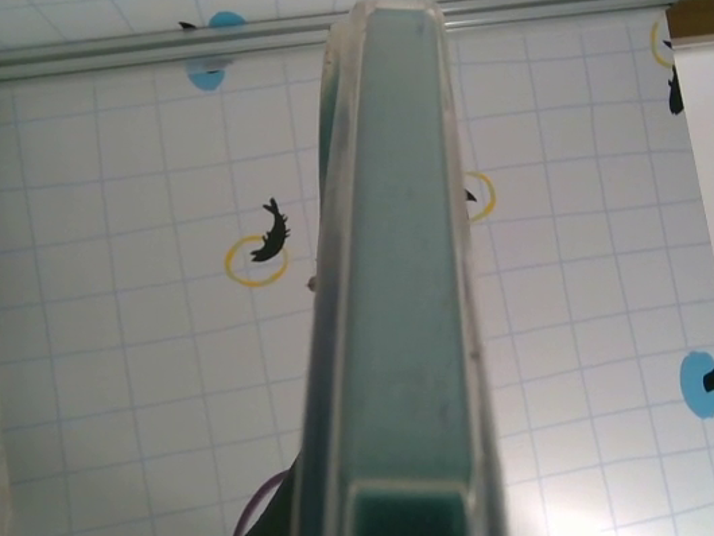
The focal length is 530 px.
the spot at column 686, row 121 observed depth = 76.2 centimeters
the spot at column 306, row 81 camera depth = 70.9 centimeters
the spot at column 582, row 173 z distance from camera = 74.0 centimeters
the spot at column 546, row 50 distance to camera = 74.5 centimeters
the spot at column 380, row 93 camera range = 6.9 centimeters
